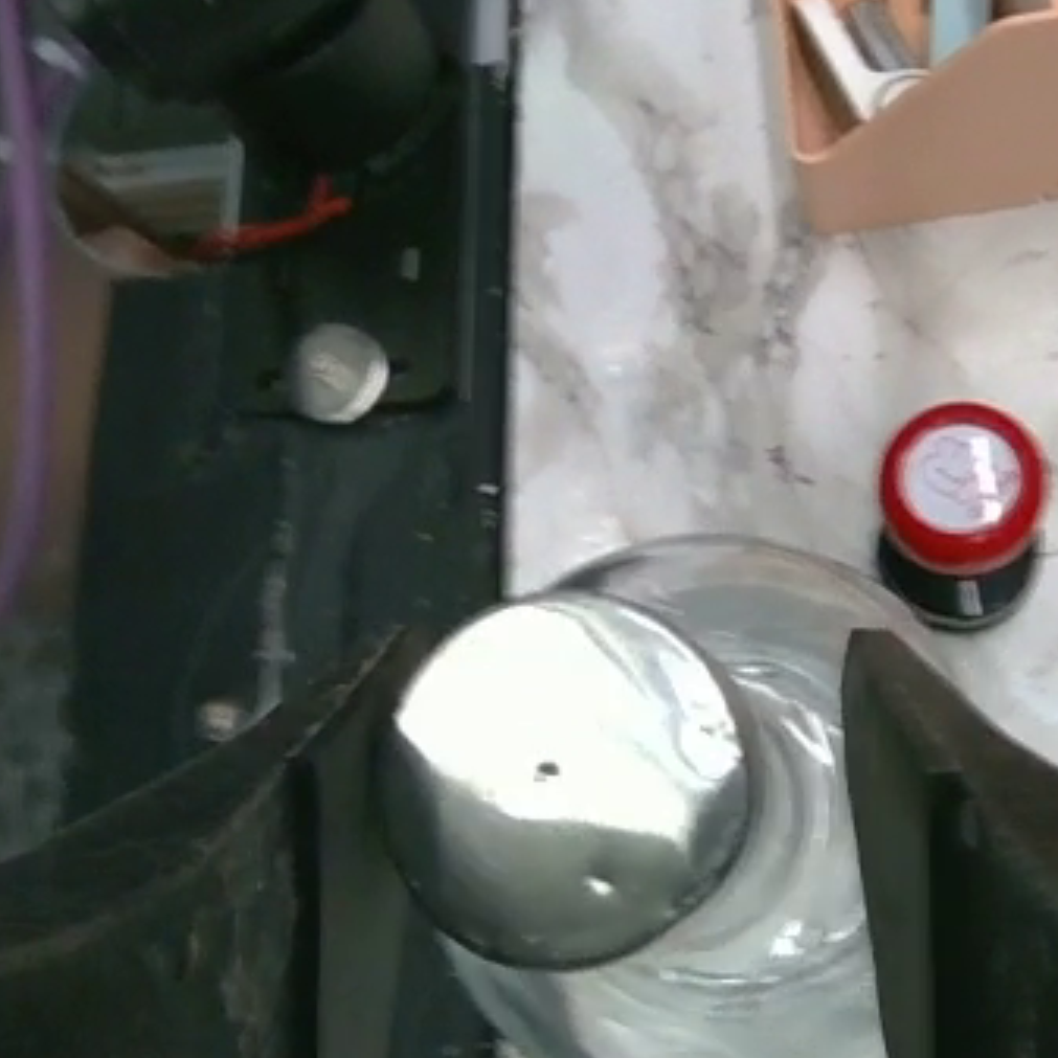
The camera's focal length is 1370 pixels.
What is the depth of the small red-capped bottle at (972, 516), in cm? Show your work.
Real size ≈ 3.2 cm
Opposite edges: (882, 513), (1042, 519)
Apparent size = √((1042 − 882)² + (519 − 513)²) = 160 px
Depth = focal length × real size / apparent size = 1370 × 3.2 / 160 = 27.4 cm
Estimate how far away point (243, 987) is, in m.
0.083
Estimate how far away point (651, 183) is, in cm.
39.4
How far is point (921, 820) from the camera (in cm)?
9.6
